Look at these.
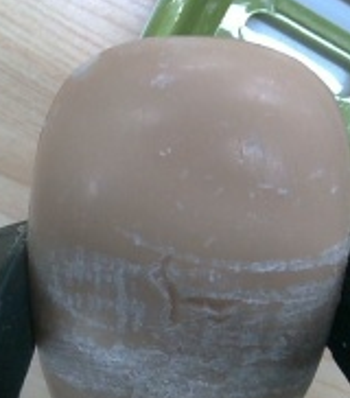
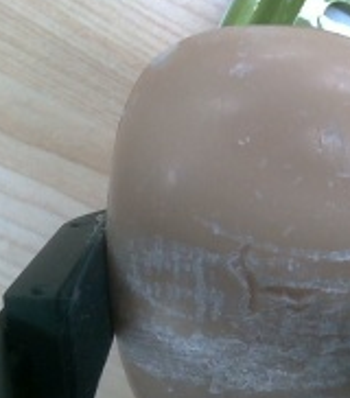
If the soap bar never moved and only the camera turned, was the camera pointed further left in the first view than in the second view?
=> No
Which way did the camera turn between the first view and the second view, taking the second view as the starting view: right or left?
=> Right
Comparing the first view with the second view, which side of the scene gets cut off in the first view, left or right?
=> Left
